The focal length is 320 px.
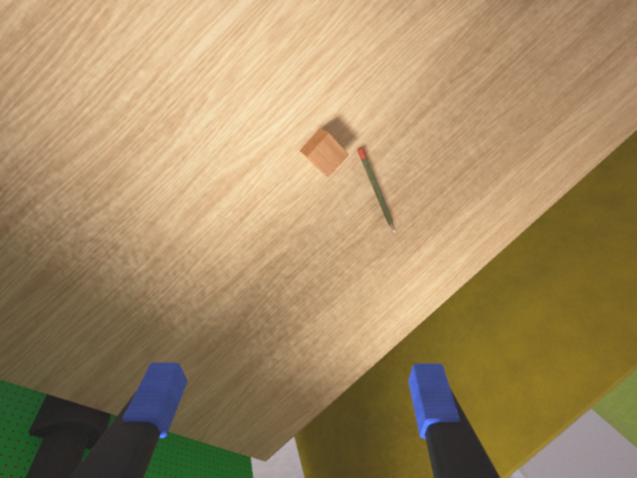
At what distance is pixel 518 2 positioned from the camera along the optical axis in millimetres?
387

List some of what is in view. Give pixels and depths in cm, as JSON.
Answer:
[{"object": "block", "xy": [323, 152], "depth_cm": 35.9}, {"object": "pencil", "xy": [375, 186], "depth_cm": 42.9}]

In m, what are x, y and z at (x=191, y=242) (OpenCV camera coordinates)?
(-0.153, 0.004, 0.396)

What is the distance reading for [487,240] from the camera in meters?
0.55

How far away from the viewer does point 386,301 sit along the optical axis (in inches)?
21.29

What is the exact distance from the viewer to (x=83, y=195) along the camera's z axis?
34.1 cm

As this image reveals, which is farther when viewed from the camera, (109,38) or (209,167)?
(209,167)

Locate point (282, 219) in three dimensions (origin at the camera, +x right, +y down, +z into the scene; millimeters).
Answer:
(-46, -25, 419)

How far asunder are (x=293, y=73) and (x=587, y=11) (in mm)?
419

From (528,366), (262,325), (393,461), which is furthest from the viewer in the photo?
(393,461)

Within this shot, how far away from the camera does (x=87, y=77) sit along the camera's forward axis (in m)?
0.30

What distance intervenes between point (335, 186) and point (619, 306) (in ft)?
1.73

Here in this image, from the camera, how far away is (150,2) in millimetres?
291

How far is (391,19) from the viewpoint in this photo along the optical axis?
354 mm

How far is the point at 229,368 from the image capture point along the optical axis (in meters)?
0.50

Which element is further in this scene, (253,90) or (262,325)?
(262,325)

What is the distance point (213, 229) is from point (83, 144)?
0.489 ft

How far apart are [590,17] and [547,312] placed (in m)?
0.47
